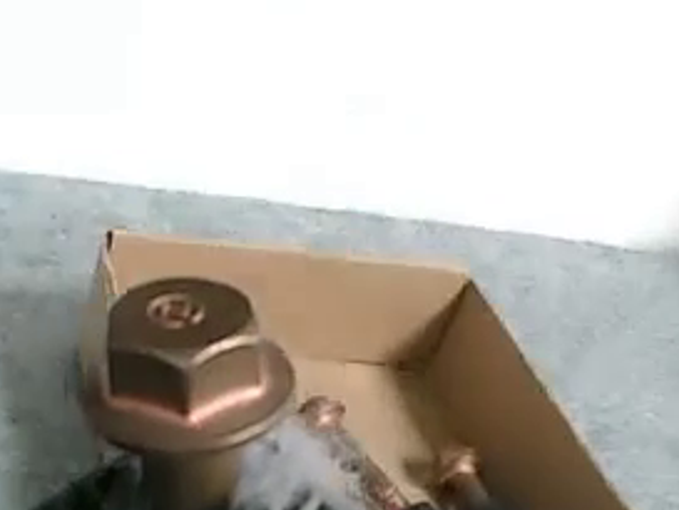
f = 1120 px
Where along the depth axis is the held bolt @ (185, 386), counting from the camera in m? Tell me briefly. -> Close to 0.102 m.
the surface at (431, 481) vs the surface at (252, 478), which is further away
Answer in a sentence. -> The farther one is the surface at (431, 481).
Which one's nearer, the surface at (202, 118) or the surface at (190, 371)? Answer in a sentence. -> The surface at (190, 371) sits closer.
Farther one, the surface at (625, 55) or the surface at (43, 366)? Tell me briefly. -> Looks like the surface at (625, 55).
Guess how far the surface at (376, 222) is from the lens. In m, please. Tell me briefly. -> Roughly 0.583 m.
